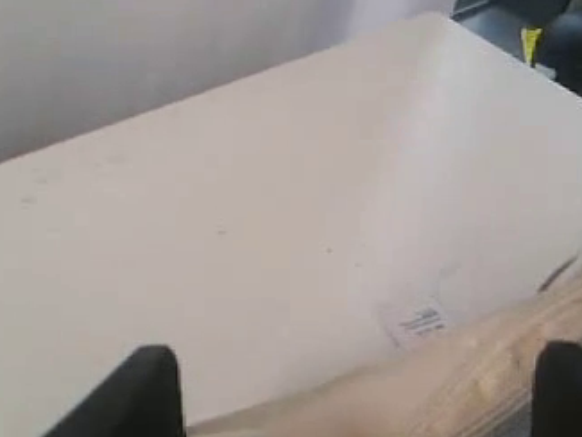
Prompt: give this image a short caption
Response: pale surface with a printed label and crinkled tan material

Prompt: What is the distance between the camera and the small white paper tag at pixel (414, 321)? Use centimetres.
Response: 55.5

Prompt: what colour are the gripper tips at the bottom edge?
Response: they're black.

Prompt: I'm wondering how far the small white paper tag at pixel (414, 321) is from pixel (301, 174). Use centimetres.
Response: 15.6

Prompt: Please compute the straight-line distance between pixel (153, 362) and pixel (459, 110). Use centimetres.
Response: 69.3

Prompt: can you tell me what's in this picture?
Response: it's a slightly blurry view of a pale, flat surface with a few small marks, a small white label with dark print, a crinkled tan item along the bottom right, and dark gripper tips at the lower edge.

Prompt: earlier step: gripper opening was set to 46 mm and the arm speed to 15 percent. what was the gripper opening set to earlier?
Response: 46 mm

